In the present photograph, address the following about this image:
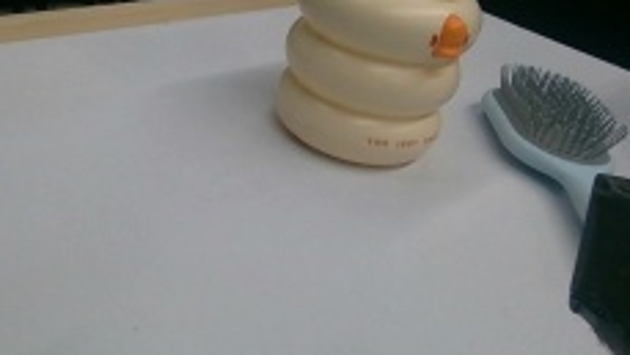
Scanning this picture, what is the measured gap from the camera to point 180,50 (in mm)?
434

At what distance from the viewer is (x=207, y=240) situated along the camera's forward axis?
10.56 inches

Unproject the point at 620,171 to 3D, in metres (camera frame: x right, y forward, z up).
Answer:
(0.206, 0.441, 0.004)

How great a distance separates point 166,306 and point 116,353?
0.097ft

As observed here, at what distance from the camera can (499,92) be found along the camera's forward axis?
1.440ft

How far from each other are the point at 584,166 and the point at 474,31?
0.396 feet

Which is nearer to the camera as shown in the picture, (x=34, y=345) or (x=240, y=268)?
(x=34, y=345)

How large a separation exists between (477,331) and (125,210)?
0.537ft

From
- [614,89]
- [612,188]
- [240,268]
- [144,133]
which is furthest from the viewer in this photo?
[614,89]

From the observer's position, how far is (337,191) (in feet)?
1.08

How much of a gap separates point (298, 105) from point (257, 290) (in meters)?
0.13

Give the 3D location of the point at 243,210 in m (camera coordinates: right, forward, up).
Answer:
(-0.036, 0.294, -0.016)

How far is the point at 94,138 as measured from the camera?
312mm

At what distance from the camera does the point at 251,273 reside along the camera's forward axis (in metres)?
0.26

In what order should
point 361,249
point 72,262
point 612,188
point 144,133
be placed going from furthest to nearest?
1. point 144,133
2. point 361,249
3. point 72,262
4. point 612,188

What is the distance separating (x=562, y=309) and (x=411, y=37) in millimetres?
147

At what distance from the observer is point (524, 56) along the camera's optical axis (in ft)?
2.00

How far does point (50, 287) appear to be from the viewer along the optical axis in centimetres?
22.1

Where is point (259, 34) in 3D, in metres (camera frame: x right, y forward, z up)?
(-0.048, 0.500, 0.121)

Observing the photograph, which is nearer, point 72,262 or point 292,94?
point 72,262

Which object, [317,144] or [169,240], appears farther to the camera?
[317,144]

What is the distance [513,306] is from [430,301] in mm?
40

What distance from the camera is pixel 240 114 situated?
1.234ft
